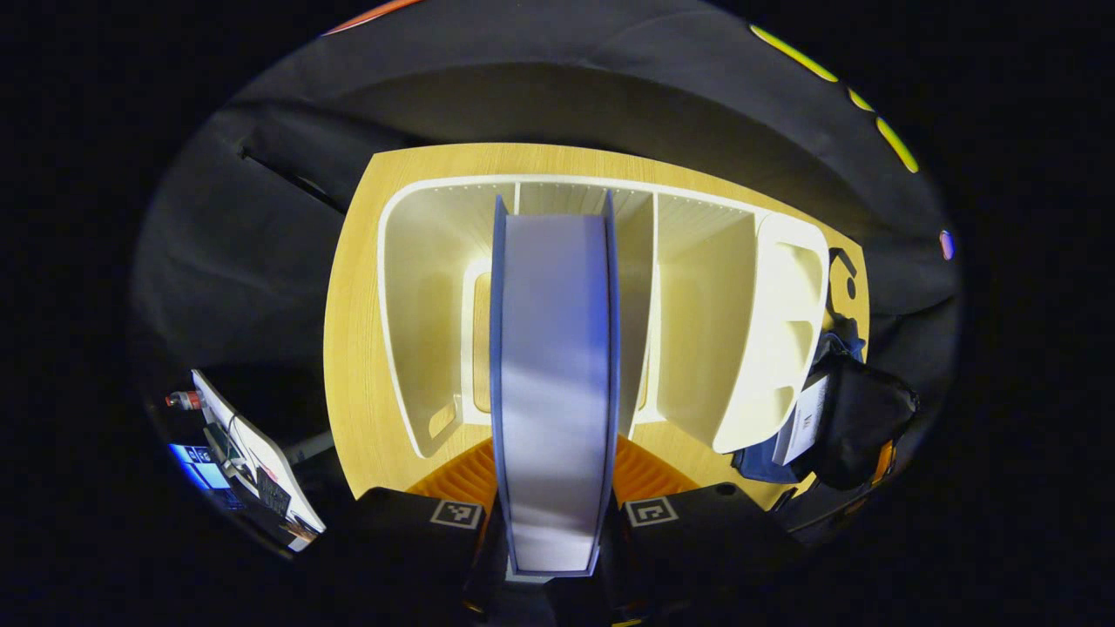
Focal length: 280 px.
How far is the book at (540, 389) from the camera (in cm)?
9.8
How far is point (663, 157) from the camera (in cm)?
30.2
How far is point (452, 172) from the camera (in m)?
0.30
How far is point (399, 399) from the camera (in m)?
0.15
